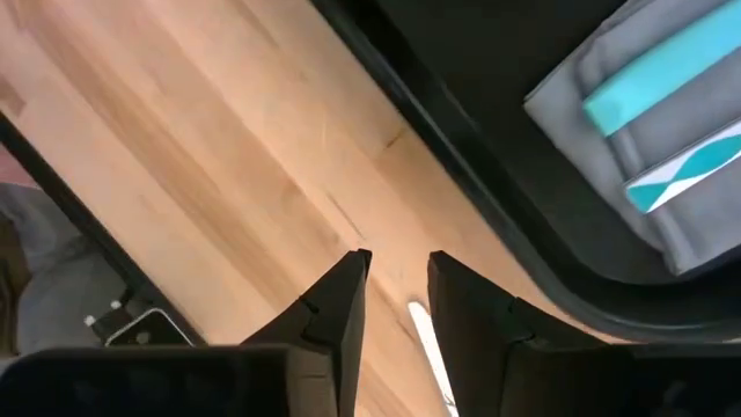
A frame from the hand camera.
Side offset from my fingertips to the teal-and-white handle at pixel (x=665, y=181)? 11.6 centimeters to the right
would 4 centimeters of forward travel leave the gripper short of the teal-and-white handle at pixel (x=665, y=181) yes
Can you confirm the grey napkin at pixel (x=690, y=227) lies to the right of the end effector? yes
